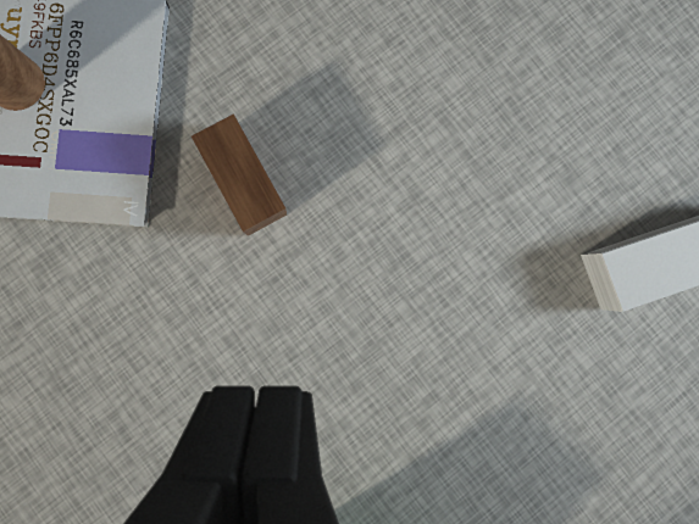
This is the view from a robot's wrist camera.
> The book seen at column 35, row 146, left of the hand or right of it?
left
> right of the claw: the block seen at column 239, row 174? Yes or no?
No
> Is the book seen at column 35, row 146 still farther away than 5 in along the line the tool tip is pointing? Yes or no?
Yes
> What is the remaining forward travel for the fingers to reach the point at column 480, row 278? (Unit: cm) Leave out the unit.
22.8
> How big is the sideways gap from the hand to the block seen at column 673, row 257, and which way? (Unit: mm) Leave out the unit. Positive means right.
211
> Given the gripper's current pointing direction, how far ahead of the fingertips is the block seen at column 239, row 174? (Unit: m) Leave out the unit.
0.209
